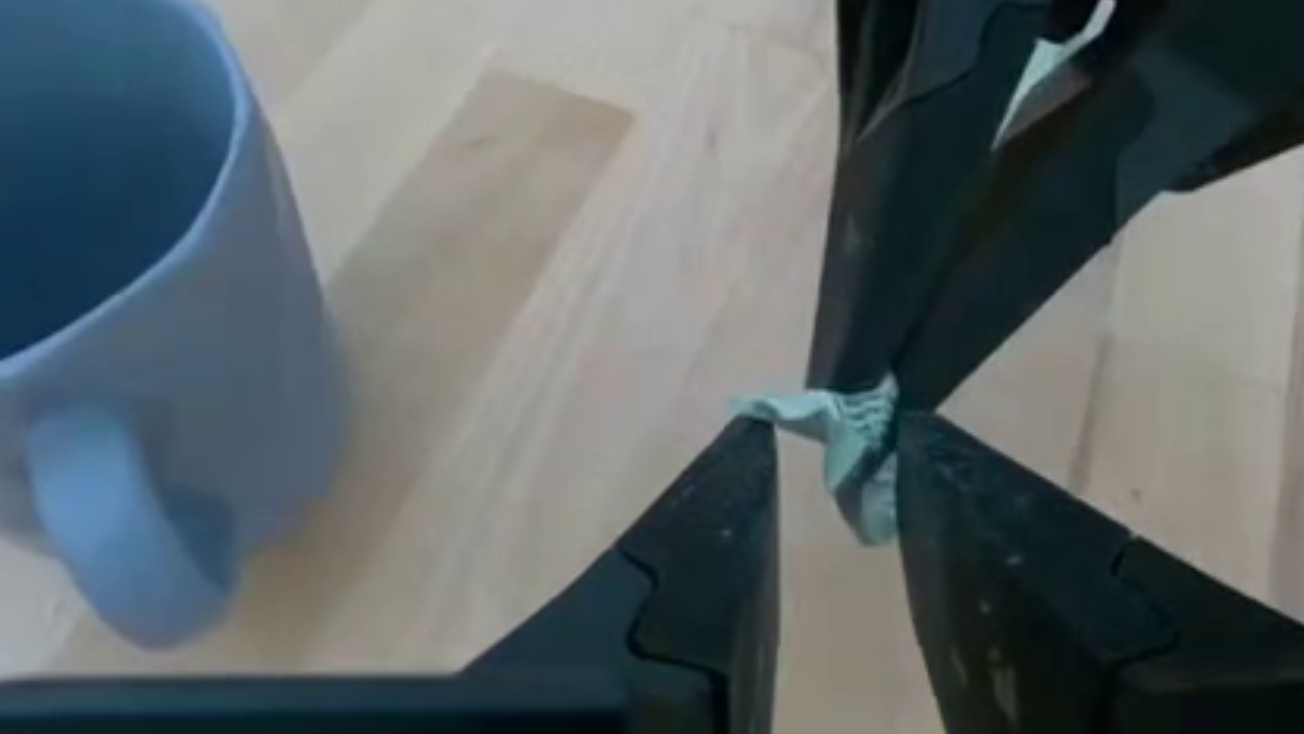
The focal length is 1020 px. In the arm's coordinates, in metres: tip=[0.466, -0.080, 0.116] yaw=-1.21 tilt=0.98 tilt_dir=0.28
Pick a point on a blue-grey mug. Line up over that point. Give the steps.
Blue-grey mug: pixel (70, 428)
Going straight down, the gripper lands at: (826, 452)
Offset right in the image: about -0.101 m
Offset up in the image: about 0.016 m
Image right, in the arm's axes = (cos(yaw), sin(yaw)) = (cos(-1.21), sin(-1.21)) = (0.353, -0.936)
Image up, in the arm's axes = (-sin(yaw), cos(yaw)) = (0.936, 0.353)
Move = offset right * image right + offset up * image up = -0.101 * (0.353, -0.936) + 0.016 * (0.936, 0.353) = (-0.021, 0.100) m
Goal = tip + move = (0.466, -0.080) + (-0.021, 0.100) = (0.445, 0.020) m
Length of the move = sqrt((-0.021)^2 + 0.100^2) = 0.102 m
Lined up to begin with (within 0.02 m)? 0.102 >= 0.02, so no
